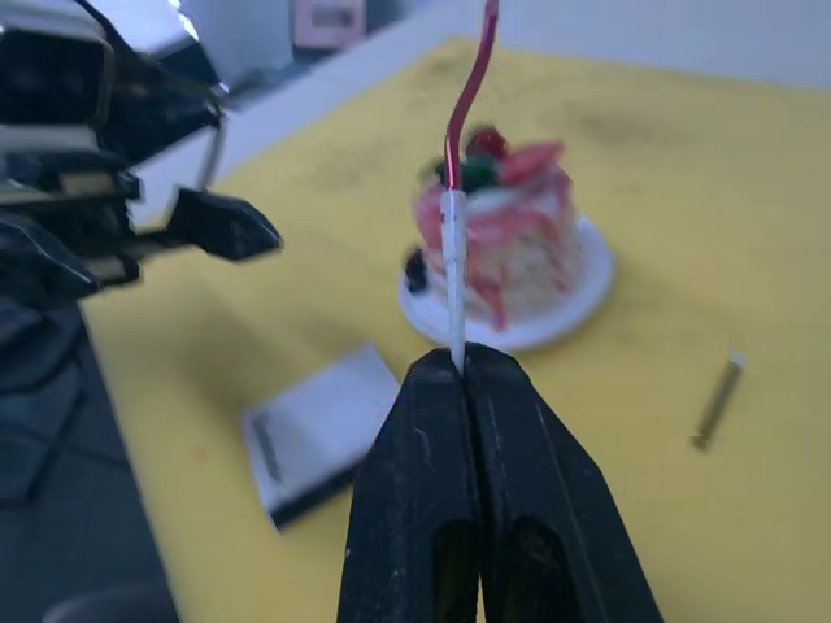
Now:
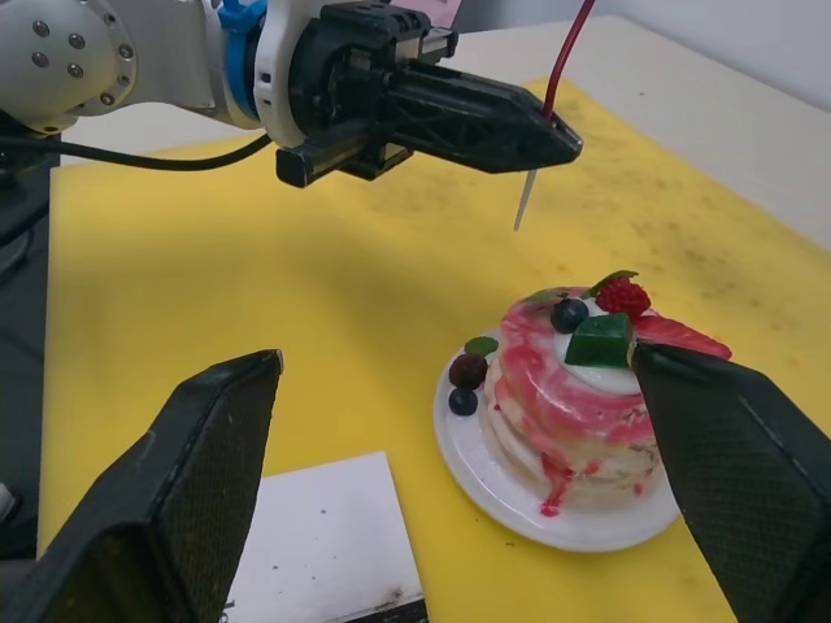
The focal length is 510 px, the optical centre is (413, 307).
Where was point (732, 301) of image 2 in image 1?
[631, 140]
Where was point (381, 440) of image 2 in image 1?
[367, 339]
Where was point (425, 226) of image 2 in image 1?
[365, 187]
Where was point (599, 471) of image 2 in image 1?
[511, 272]
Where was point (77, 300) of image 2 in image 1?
[116, 341]
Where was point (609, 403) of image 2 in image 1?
[492, 215]
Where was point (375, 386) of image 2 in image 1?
[354, 306]
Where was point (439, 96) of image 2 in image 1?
moved
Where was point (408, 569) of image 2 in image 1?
hidden
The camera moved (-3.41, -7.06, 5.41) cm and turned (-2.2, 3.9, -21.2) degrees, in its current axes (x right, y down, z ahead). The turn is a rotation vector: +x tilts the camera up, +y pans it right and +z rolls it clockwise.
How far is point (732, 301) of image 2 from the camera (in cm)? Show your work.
In image 1: (631, 140)
Lens distortion: small
Without the rotation = (631, 140) rotated by (2.2, -3.9, 21.2) degrees = (641, 206)
Parallax in y = 206 - 301 = -95 px
Pixels from centre = 206 - 307 = -101 px
Depth = (focal length × move down - pixels from centre × move ahead) / parallax = (510 × (-7.06) - (-101) × 5.41) / (-95) = (-3600.6 - (-546.41)) / (-95) = -3054.19 / (-95) = 32.1 cm
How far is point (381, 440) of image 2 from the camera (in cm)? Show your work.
In image 1: (367, 339)
Lens distortion: small
Without the rotation = (367, 339) rotated by (2.2, -3.9, 21.2) degrees = (328, 295)
Parallax in y = 295 - 440 = -145 px
Pixels from centre = 295 - 307 = -12 px
Depth = (focal length × move down - pixels from centre × move ahead) / parallax = (510 × (-7.06) - (-12) × 5.41) / (-145) = (-3600.6 - (-64.92)) / (-145) = -3535.68 / (-145) = 24.4 cm
